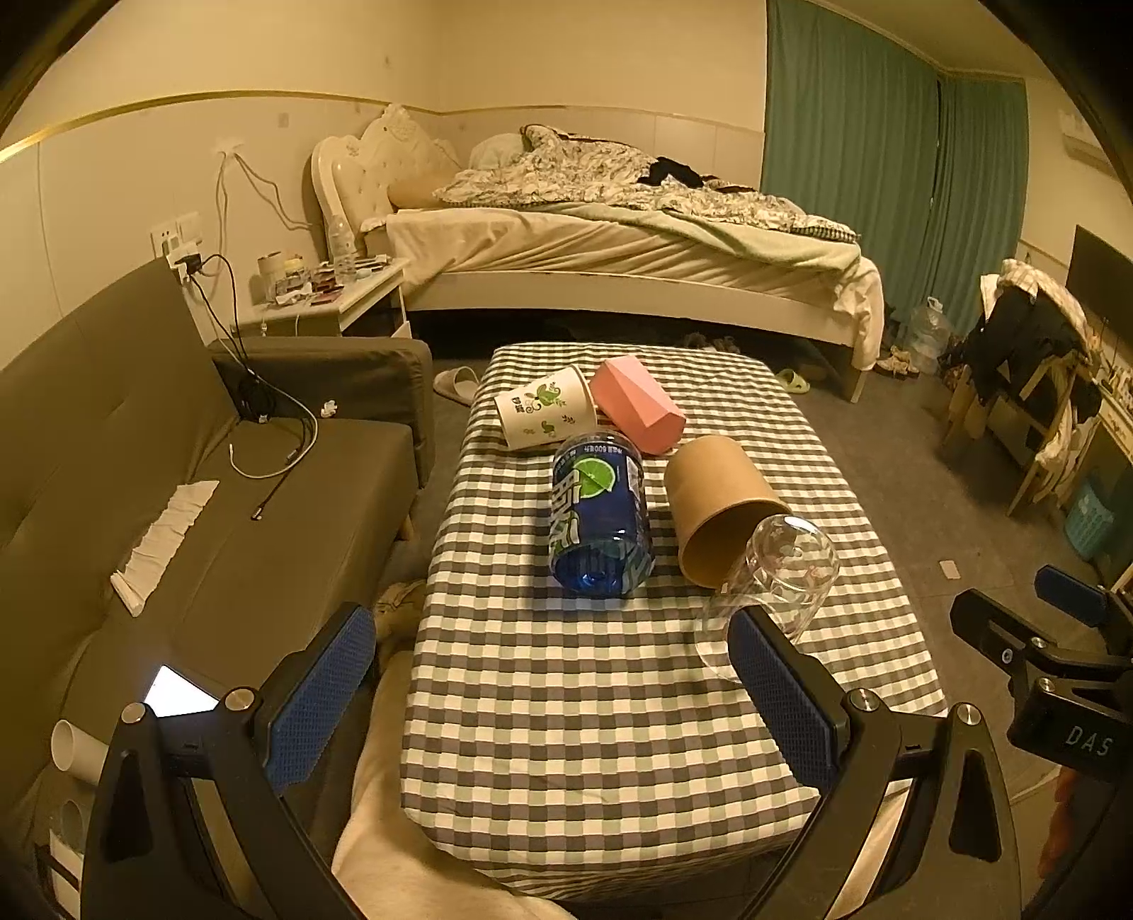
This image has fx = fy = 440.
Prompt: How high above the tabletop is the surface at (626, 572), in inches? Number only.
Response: 1.0

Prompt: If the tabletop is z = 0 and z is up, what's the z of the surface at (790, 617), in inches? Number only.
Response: 2.6

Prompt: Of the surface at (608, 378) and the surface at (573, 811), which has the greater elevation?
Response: surface at (608, 378)

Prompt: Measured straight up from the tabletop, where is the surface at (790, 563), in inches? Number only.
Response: 3.4

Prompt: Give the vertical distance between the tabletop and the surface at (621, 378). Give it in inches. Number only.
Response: 2.1

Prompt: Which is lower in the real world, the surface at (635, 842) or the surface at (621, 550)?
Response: surface at (635, 842)

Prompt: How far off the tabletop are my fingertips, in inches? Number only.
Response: 5.4

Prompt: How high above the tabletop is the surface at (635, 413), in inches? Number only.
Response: 1.5

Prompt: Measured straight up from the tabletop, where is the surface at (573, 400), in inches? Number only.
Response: 2.1

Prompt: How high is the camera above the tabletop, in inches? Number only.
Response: 9.9

